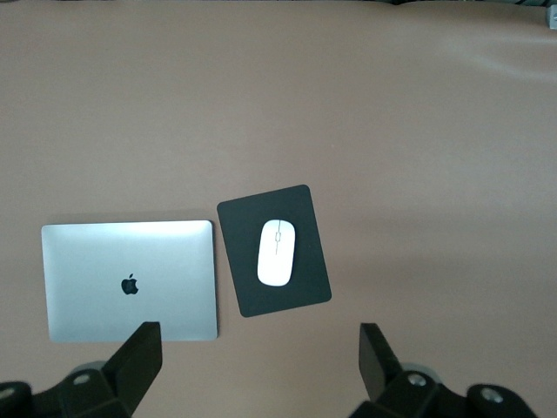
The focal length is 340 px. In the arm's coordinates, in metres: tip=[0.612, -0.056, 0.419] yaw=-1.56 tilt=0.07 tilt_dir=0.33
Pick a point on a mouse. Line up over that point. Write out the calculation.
Mouse: pixel (275, 259)
Going straight down, the gripper lands at: (281, 245)
Gap right in the image ~ -0.010 m
Gap up in the image ~ -0.023 m
Image right, in the arm's axes = (cos(yaw), sin(yaw)) = (cos(-1.56), sin(-1.56)) = (0.011, -1.000)
Image up, in the arm's axes = (-sin(yaw), cos(yaw)) = (1.000, 0.011)
Move = gap right * image right + gap up * image up = -0.010 * (0.011, -1.000) + (-0.023) * (1.000, 0.011) = (-0.023, 0.010) m
Goal = tip + move = (0.612, -0.056) + (-0.023, 0.010) = (0.589, -0.046) m
Distance to move = sqrt((-0.023)**2 + 0.010**2) = 0.025 m
Lined up already (within 0.02 m)? 0.025 >= 0.02, so no
